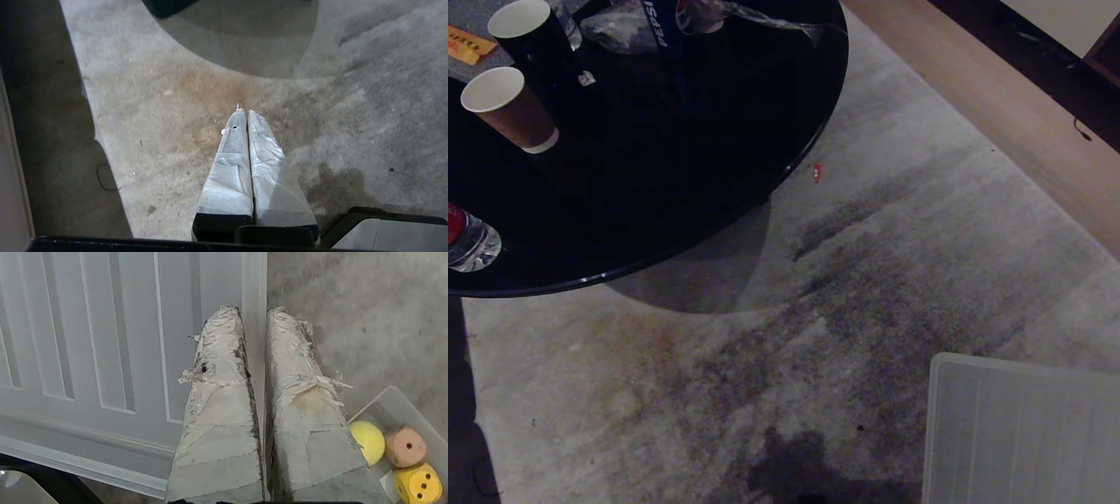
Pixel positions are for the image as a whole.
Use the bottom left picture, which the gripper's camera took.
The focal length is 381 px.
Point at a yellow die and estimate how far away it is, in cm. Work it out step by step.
Position in the image: (417, 484)
Opposite edges: (397, 491), (439, 480)
Apparent size = √((439 − 397)² + (491 − 480)²) = 43 px
Physical size ≈ 5.8 cm
Distance = focal length × physical size ÷ apparent size = 381 × 5.8 ÷ 43 = 51.4 cm
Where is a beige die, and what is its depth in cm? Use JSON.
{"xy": [406, 446], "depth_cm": 52.9}
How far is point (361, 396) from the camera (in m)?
0.602
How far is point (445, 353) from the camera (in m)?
0.609
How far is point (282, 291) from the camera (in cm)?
64.9
